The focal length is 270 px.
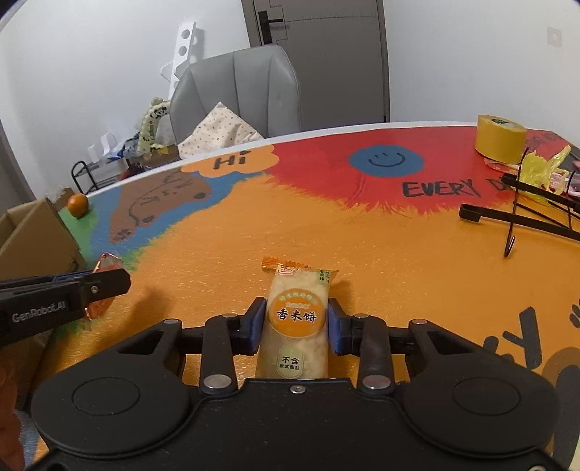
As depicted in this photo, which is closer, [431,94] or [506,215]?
[506,215]

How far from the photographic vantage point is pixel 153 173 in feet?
1.345

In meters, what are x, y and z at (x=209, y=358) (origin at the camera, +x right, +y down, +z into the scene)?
(-0.025, 0.033, 0.067)

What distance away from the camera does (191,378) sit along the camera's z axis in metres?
0.141

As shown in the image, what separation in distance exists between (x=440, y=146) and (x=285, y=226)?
0.862 ft

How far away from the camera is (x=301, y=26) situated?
4.244 ft

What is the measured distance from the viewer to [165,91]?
1.466m

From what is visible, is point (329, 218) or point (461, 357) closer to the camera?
point (461, 357)

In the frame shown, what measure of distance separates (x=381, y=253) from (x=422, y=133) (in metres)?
0.277

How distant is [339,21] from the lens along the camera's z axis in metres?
1.275

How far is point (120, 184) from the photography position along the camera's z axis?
0.413 m

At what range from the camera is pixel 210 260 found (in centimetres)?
22.8

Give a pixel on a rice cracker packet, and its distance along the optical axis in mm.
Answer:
(297, 319), 124 mm

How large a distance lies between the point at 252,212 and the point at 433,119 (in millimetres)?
1250

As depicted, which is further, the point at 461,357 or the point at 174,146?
the point at 174,146

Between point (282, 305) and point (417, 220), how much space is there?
0.159 meters

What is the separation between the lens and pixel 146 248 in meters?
0.255

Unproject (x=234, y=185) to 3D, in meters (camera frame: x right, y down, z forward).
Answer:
(-0.077, -0.066, 0.320)
